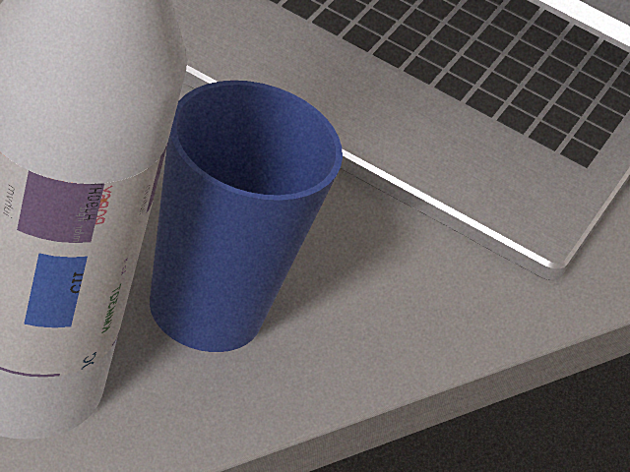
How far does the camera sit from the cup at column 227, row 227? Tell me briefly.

Roughly 88.0 cm from the viewpoint.

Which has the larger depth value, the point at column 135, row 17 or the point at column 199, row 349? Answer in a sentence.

The point at column 199, row 349 is further.

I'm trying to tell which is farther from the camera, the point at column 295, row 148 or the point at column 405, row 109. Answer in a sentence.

The point at column 405, row 109 is deeper.

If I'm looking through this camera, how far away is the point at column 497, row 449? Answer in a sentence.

It's roughly 214.9 cm from the lens.

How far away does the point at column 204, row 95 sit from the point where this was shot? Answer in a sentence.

I'd say 90.9 cm.

